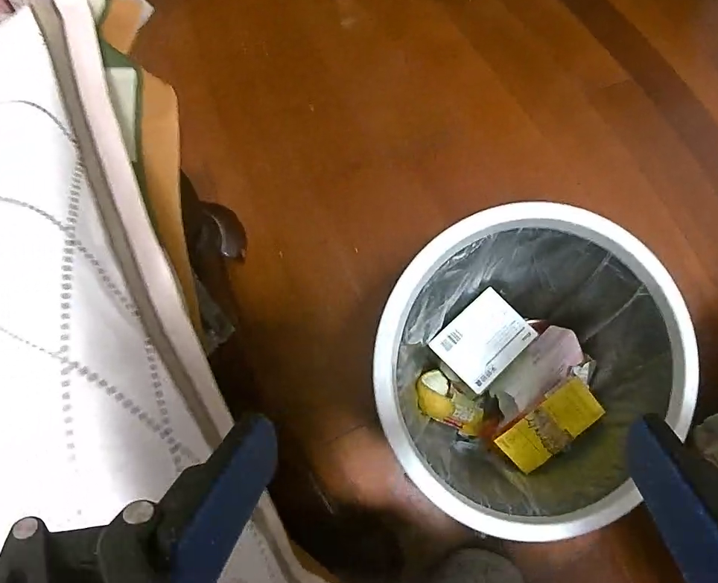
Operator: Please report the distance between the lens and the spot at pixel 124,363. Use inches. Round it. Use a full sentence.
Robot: The spot at pixel 124,363 lies at roughly 7 in from the camera.
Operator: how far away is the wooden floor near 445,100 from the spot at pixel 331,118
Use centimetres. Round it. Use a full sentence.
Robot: As the crow flies, the spot at pixel 331,118 to the wooden floor near 445,100 is 18 cm.
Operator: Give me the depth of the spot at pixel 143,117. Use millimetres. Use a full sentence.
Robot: The distance from the camera to the spot at pixel 143,117 is 330 mm.
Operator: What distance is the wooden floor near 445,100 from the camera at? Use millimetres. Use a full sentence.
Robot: From where the picture was taken, the wooden floor near 445,100 is about 666 mm away.
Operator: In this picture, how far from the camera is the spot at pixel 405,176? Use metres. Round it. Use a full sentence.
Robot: The z-distance from the camera to the spot at pixel 405,176 is 0.64 m.
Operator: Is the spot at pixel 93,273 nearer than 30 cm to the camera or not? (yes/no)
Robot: yes
